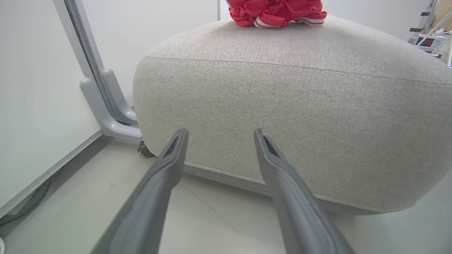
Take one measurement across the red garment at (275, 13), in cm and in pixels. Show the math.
Real span: about 18.0 cm
Opposite edges: (230, 13), (326, 13)
Span in pixels = 326 - 230 = 96 px
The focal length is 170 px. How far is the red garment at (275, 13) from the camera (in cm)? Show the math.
Distance = focal length * real span / span in pixels = 170 * 18.0 / 96 = 31.9 cm
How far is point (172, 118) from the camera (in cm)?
30.6
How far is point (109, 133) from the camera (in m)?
0.541
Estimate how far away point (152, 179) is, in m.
0.070
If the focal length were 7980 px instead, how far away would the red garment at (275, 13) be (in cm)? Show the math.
Distance = focal length * real span / span in pixels = 7980 * 18.0 / 96 = 1496.2 cm
